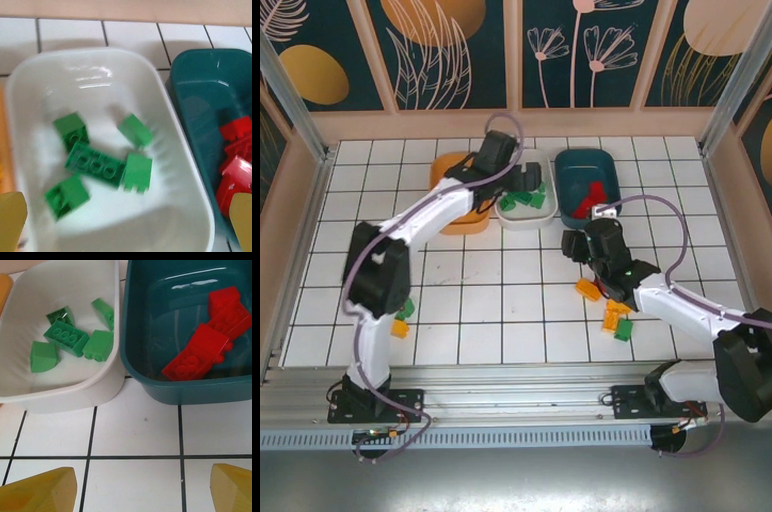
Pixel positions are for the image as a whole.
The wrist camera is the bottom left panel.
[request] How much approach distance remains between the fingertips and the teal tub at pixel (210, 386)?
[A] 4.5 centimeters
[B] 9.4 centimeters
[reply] B
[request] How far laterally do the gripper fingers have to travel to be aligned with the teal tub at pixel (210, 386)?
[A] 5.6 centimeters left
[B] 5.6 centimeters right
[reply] B
